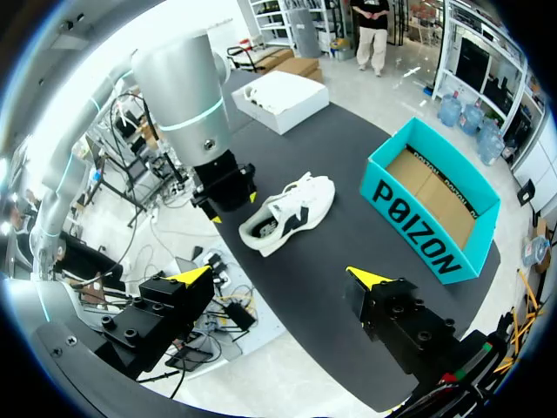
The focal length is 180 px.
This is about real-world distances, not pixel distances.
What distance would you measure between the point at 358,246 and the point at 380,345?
29.4 centimetres

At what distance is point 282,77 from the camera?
2.514 feet

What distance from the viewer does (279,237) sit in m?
0.453

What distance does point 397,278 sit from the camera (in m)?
0.391

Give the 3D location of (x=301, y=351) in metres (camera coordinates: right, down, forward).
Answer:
(0.142, 0.950, 0.918)

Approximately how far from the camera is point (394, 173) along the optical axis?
1.675ft

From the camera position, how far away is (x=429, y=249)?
0.339m

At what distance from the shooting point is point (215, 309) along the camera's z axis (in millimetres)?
1039

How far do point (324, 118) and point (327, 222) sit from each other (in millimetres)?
450

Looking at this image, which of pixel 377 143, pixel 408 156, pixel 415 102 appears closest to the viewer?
pixel 408 156

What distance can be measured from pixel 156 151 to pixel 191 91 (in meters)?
2.713

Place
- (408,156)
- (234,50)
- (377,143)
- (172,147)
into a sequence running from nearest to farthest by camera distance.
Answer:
(172,147), (408,156), (377,143), (234,50)

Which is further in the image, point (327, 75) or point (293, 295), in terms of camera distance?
point (327, 75)

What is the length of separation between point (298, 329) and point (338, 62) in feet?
12.027

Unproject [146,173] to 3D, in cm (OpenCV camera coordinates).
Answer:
(-146.2, -34.8, 162.3)

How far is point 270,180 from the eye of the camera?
0.612 metres

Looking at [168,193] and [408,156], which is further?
[168,193]

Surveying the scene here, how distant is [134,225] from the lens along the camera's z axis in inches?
69.62

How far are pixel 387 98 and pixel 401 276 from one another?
233.1 centimetres

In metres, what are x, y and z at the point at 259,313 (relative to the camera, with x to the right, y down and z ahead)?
(-0.126, 0.681, 1.011)

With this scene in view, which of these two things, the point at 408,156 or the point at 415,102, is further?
the point at 415,102

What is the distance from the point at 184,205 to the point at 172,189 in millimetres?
305

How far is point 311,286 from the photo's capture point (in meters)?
0.442
